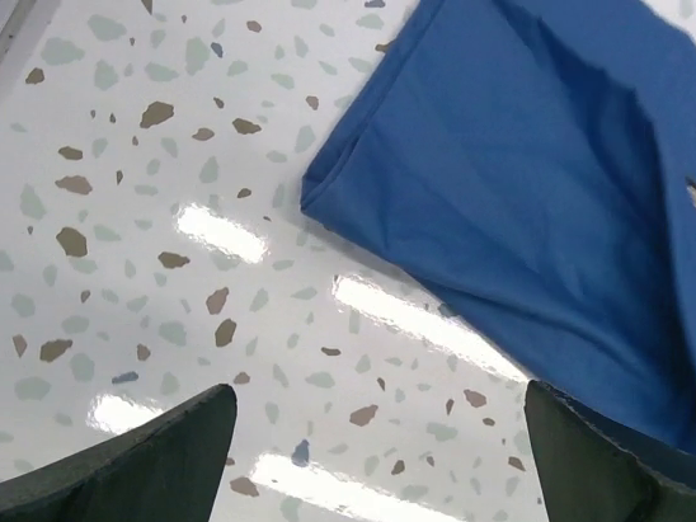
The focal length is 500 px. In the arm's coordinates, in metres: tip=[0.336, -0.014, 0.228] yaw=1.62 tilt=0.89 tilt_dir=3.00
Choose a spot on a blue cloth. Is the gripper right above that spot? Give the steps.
Blue cloth: pixel (517, 149)
Going straight down, the gripper lands at: (322, 349)
Offset right in the picture ≈ 0.154 m
Offset up in the picture ≈ 0.161 m
Picture right, in the arm's axes = (cos(yaw), sin(yaw)) = (cos(1.62), sin(1.62)) = (-0.049, 0.999)
Picture up, in the arm's axes = (-sin(yaw), cos(yaw)) = (-0.999, -0.049)
Move = offset right · picture right + offset up · picture up = 0.154 · (-0.049, 0.999) + 0.161 · (-0.999, -0.049) = (-0.168, 0.146) m
Goal = tip + move = (0.336, -0.014) + (-0.168, 0.146) = (0.168, 0.132) m
Length of the move = √((-0.168)² + 0.146²) = 0.223 m
Lined up (within 0.02 m)? 0.223 ≥ 0.02, so no
